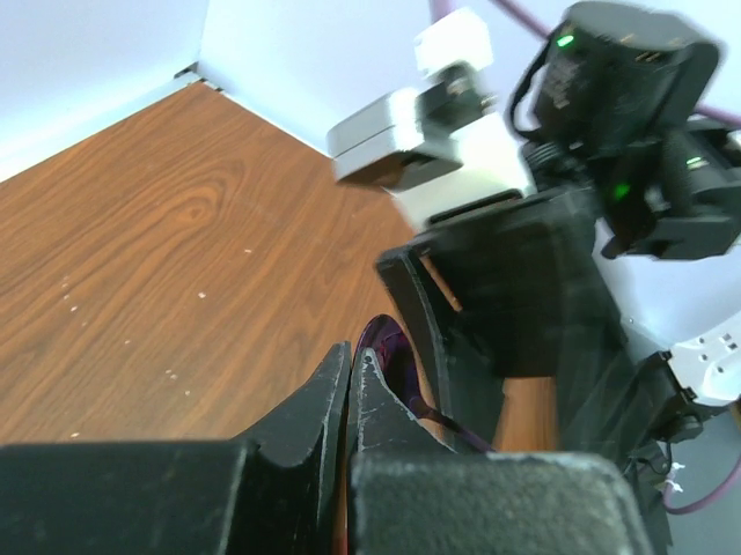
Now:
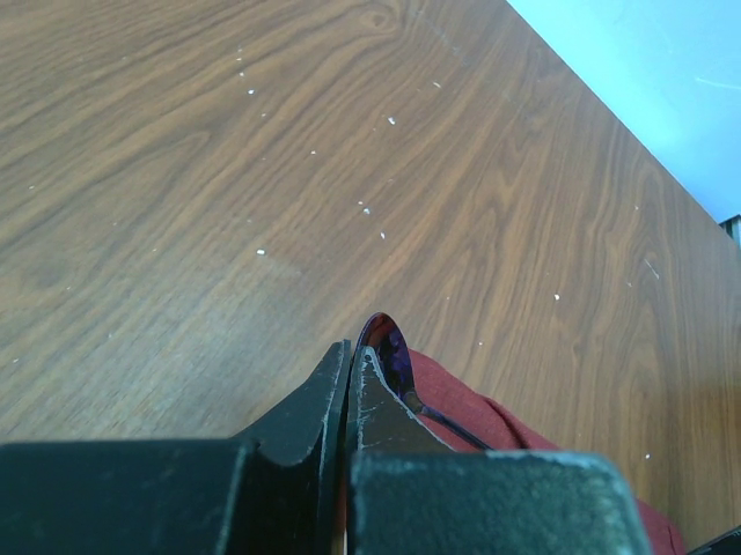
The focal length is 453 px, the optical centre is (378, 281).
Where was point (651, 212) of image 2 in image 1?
hidden
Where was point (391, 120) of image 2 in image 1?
[202, 294]
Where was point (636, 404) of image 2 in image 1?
hidden
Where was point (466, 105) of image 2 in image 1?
[276, 260]
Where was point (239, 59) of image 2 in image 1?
[65, 285]
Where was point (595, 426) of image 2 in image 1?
hidden
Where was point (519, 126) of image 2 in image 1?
[329, 262]
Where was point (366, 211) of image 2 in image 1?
[173, 376]
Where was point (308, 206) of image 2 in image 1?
[120, 386]
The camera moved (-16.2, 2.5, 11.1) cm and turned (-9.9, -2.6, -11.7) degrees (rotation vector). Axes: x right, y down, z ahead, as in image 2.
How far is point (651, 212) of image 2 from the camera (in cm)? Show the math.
Match in image 1: hidden, so can't triangulate
Depth by eye ≈ 53.6 cm
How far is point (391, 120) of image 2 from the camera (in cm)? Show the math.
Match in image 1: (202, 294)
Lens distortion: small
With the camera's turn undone = (202, 294) rotated by (9.9, 2.6, 11.7) degrees = (231, 182)
Parallax in x = 231 - 391 = -160 px
Pixels from centre = 231 - 378 = -147 px
Depth = (focal length × move right - pixels from centre × move ahead) / parallax = (453 × (-16.2) - (-147) × 11.1) / (-160) = (-7338.6 - (-1631.7)) / (-160) = -5706.9 / (-160) = 35.7 cm
